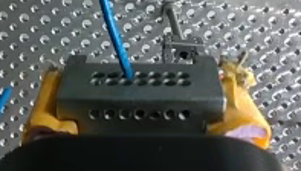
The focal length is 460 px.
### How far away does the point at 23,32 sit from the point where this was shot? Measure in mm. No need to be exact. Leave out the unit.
443

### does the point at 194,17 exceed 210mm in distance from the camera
Yes.

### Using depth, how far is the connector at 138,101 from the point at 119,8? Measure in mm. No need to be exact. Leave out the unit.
330

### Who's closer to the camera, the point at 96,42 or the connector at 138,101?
connector at 138,101

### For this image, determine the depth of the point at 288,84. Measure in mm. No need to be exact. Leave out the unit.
477

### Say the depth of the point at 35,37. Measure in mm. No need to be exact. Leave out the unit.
445

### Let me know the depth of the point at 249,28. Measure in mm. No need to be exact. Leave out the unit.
449

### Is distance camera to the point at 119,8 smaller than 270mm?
No.

